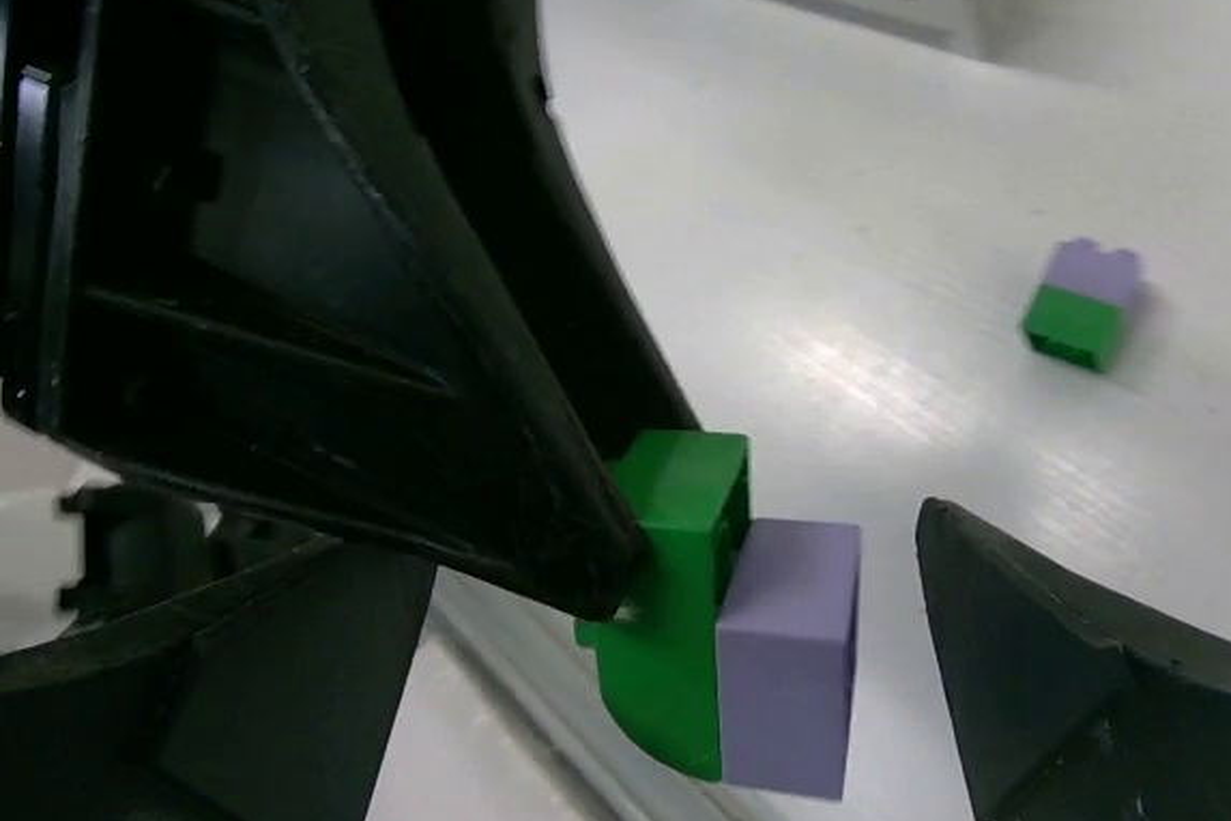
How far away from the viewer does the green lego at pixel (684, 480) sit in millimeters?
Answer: 128
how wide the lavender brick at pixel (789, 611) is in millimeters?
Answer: 19
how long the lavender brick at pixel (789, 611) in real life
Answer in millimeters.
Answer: 41
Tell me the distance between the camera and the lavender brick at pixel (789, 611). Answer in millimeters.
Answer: 119
